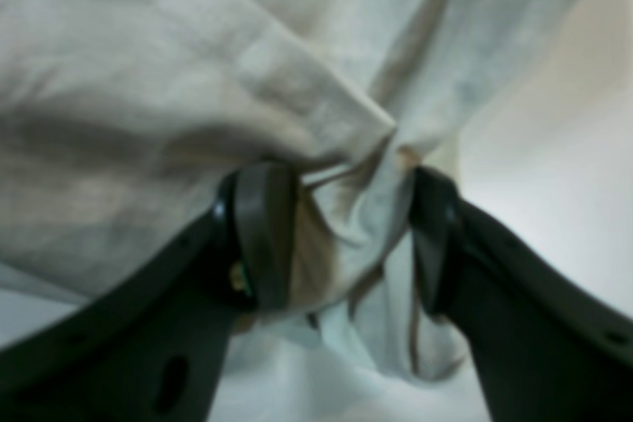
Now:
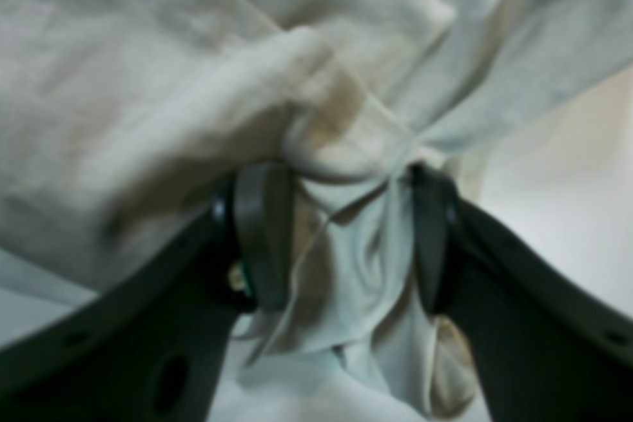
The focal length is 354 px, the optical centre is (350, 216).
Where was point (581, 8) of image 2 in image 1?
out of view
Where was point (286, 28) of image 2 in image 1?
out of view
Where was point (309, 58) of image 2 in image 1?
out of view
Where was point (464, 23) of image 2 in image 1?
out of view
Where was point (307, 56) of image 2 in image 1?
out of view
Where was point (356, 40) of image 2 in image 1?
out of view
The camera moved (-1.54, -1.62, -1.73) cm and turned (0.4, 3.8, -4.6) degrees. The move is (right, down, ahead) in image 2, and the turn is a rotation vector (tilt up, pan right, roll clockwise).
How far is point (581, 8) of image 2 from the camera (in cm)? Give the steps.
Same point in image 1: out of view, so can't triangulate
Estimated depth ≈ 10.2 cm
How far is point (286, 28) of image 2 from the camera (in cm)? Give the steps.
Same point in image 1: out of view, so can't triangulate
Estimated depth ≈ 9.9 cm
